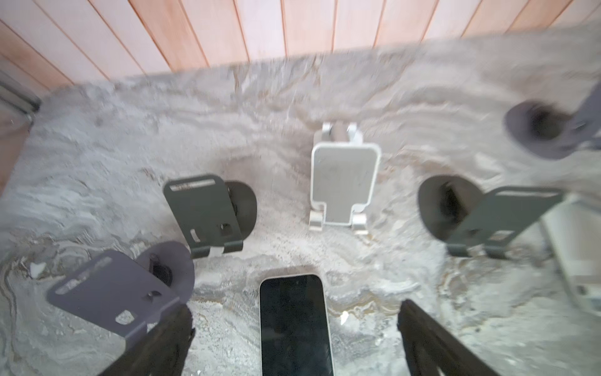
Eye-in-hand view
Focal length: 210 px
Operator: The white phone stand seen at (x=341, y=185) less wide than 13 cm? (Y/N)
Robot: Y
Operator: What depth does the camera see the white phone stand seen at (x=341, y=185) at? Report lengths in cm. Answer in a sentence.
Robot: The scene depth at the white phone stand seen at (x=341, y=185) is 22.4 cm.
Operator: How long is the white phone stand seen at (x=341, y=185) please? Report lengths in cm. Answer in a sentence.
Robot: The physical length of the white phone stand seen at (x=341, y=185) comes to roughly 12.6 cm.
Operator: How far does the dark grey phone stand seen at (x=208, y=211) lie from the point of view of this shot? Report lengths in cm. Answer in a sentence.
Robot: In this image, the depth of the dark grey phone stand seen at (x=208, y=211) is roughly 21.0 cm.
Operator: Find the true width of the dark grey phone stand seen at (x=208, y=211). Report lengths in cm. Answer in a sentence.
Robot: The dark grey phone stand seen at (x=208, y=211) measures 9.3 cm across.
Operator: From where this photo was taken, how far away is the marble tabletop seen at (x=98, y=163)? Report lengths in cm. Answer in a sentence.
Robot: From the viewpoint of this photo, the marble tabletop is 31.8 cm away.
